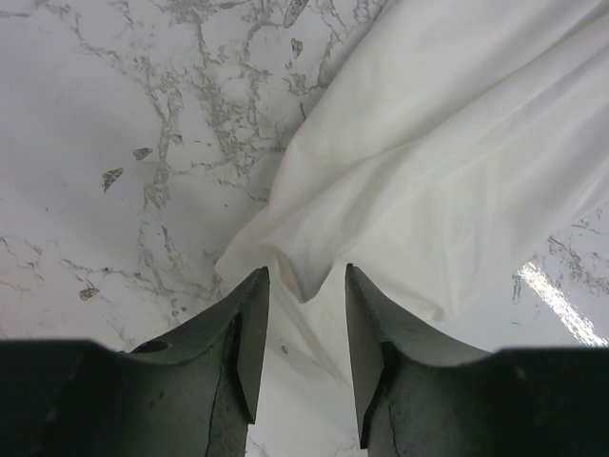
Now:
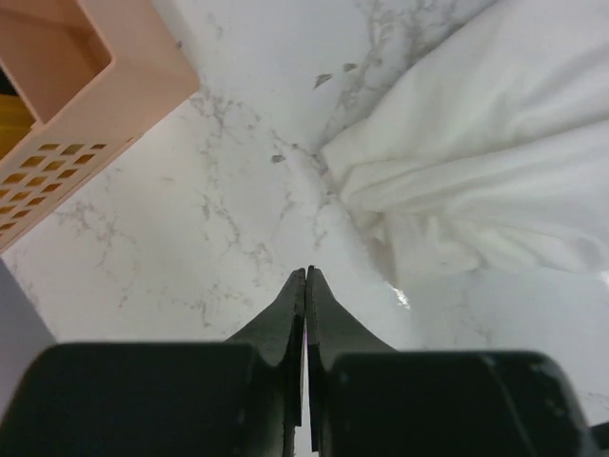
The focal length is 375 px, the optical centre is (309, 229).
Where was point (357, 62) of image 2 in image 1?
[150, 144]
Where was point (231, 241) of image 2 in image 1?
hidden
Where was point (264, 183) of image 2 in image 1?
[81, 329]
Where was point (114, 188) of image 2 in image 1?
out of view
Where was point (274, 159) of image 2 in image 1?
[84, 295]
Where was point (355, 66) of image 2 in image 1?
[149, 150]
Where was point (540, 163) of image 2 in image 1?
[403, 209]
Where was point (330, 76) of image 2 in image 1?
[121, 171]
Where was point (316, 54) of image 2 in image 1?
[90, 148]
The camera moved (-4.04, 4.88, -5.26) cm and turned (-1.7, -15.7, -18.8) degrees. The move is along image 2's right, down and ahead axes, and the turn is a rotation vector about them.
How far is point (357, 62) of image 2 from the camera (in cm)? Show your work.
Match in image 1: (150, 144)
Lens distortion: small
With the camera's turn undone = (150, 144) rotated by (1.7, 15.7, 18.8) degrees = (293, 110)
Disparity in x = 293 - 357 = -64 px
Pixels from centre = 293 - 309 = -16 px
Depth = (focal length * move right - pixels from centre * move ahead) / disparity = (375 * (-4.04) - (-16) * (-5.26)) / (-64) = (-1515 - 84.16) / (-64) = -1599.16 / (-64) = 25.0 cm
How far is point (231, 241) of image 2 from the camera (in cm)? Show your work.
Match in image 1: hidden, so can't triangulate
Depth: about 29.6 cm
